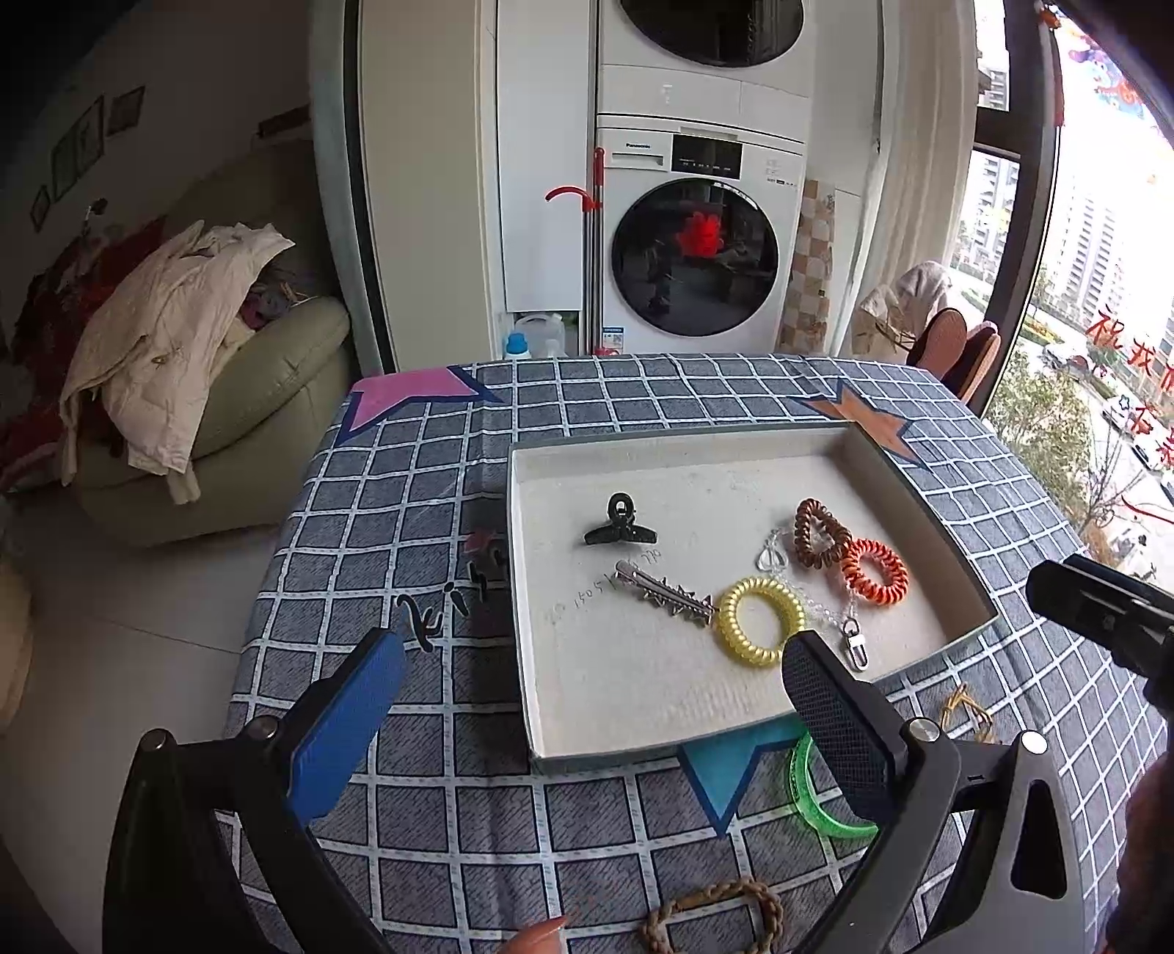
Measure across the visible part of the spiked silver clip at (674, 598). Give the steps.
Actual span: about 6.1 cm
Edge pixels: (615, 572), (712, 615)
Span in pixels = sqrt((712 - 615)^2 + (615 - 572)^2) = 106 px
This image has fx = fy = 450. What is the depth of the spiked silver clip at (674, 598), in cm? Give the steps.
Distance from the camera = focal length * actual span / span in pixels = 450 * 6.1 / 106 = 25.9 cm
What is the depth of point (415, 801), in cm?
17.1
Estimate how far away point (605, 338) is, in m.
1.315
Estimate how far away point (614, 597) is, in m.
0.256
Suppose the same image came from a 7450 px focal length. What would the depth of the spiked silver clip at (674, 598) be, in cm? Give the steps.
Distance from the camera = focal length * actual span / span in pixels = 7450 * 6.1 / 106 = 428.7 cm
